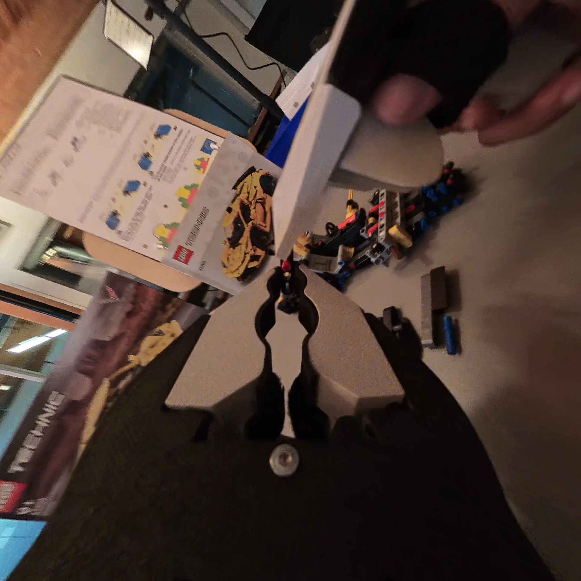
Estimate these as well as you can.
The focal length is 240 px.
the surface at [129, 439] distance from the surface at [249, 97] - 506.5 cm
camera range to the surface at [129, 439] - 5.6 cm
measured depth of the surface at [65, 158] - 47.8 cm
